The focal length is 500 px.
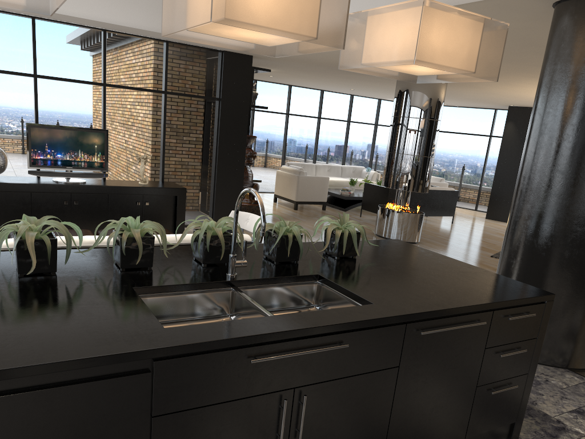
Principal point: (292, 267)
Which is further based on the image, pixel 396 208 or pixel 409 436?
pixel 396 208

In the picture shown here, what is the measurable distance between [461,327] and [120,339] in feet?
4.65

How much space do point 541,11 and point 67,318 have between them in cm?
386

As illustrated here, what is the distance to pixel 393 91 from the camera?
11561 mm

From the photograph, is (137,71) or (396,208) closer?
(137,71)

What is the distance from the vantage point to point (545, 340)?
374cm

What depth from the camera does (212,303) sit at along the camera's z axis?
219 centimetres

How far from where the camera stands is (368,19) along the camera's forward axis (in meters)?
2.33

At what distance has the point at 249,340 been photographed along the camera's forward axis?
5.46 ft

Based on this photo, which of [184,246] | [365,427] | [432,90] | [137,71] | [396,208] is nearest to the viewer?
[365,427]

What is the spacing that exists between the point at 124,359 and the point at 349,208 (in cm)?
1035

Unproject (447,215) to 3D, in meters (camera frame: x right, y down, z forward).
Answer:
(3.45, -1.17, 11.21)

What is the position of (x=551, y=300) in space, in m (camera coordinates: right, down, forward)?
(1.31, 0.16, 2.54)

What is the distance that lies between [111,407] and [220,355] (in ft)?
1.17

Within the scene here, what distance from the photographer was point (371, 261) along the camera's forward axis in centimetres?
280

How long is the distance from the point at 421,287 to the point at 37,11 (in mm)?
1948

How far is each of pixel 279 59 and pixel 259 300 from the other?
21.7 feet

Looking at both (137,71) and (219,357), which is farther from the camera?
(137,71)

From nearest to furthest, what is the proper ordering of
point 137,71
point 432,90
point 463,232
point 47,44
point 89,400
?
1. point 89,400
2. point 47,44
3. point 137,71
4. point 432,90
5. point 463,232

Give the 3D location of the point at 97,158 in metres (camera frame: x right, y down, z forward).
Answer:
(-2.62, -1.47, 6.79)

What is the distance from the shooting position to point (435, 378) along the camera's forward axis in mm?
2234

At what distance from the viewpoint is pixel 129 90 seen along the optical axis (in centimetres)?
721

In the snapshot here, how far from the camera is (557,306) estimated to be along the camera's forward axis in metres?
3.66
